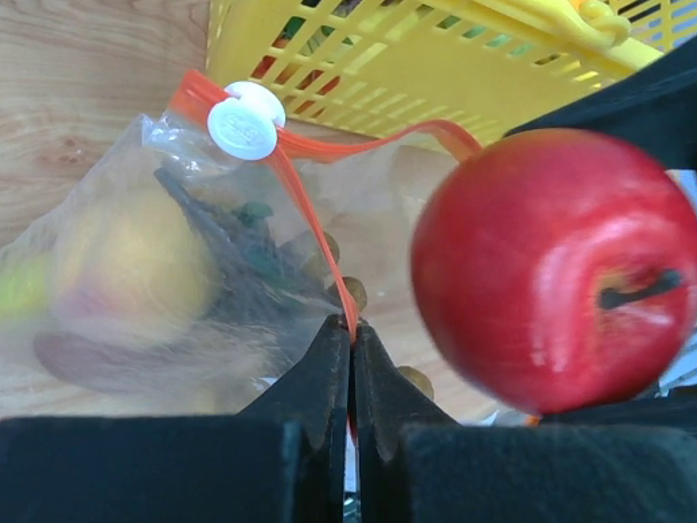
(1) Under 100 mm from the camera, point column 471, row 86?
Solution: No
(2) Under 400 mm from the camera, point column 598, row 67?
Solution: Yes
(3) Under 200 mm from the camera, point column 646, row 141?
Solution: Yes
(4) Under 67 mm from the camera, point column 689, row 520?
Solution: Yes
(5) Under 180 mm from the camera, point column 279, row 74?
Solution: No
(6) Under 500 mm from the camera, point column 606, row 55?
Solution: Yes
